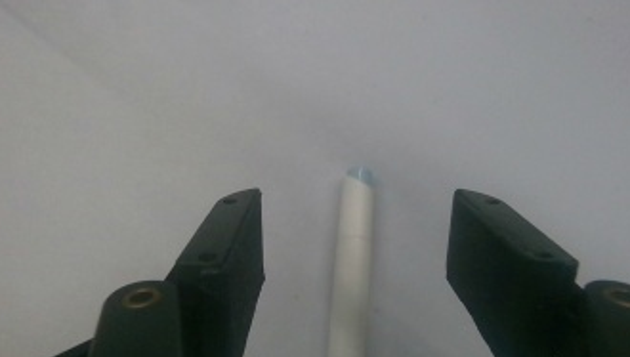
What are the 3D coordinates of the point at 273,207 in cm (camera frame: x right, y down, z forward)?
(-1.6, 1.1, 16.3)

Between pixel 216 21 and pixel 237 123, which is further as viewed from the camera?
pixel 216 21

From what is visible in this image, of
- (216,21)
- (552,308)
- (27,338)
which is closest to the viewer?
(552,308)

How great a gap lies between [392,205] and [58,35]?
0.17 m

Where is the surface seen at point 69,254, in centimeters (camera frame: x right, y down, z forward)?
(-9.1, 2.8, 15.2)

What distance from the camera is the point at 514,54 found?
196 millimetres

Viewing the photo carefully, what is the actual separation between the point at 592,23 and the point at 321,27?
0.13 m

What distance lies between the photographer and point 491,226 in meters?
0.08

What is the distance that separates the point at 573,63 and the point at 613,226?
7.9 centimetres

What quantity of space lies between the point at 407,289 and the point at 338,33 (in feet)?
0.39

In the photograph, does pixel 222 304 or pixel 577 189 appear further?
pixel 577 189

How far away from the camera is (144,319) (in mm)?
60

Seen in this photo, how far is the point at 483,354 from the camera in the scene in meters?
0.14

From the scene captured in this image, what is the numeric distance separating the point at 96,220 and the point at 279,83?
0.09m

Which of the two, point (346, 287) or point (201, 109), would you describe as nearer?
point (346, 287)

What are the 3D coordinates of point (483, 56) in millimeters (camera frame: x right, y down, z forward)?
(78, -57, 195)

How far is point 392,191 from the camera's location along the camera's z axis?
6.57 inches

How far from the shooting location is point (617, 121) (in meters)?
0.18

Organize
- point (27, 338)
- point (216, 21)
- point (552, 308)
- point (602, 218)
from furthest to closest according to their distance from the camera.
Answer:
1. point (216, 21)
2. point (602, 218)
3. point (27, 338)
4. point (552, 308)

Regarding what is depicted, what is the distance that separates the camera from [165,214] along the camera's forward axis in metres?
0.16

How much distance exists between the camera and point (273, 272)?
0.501 feet

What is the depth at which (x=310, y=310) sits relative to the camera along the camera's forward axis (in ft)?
0.49

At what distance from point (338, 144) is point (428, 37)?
0.235 feet
